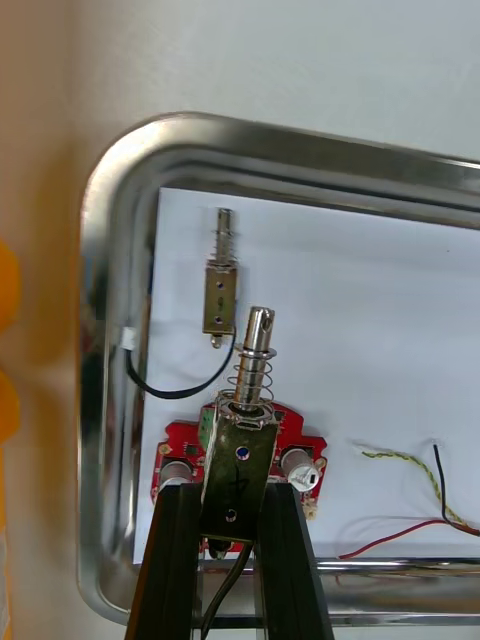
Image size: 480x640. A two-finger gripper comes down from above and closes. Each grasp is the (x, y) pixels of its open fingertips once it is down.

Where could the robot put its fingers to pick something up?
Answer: [[178, 267], [261, 270]]

